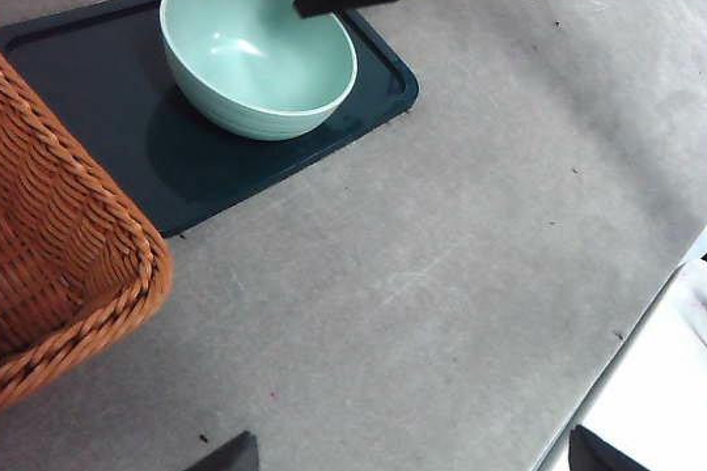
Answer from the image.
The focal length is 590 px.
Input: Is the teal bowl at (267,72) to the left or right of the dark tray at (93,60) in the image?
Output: Right
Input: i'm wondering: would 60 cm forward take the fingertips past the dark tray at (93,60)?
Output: Yes
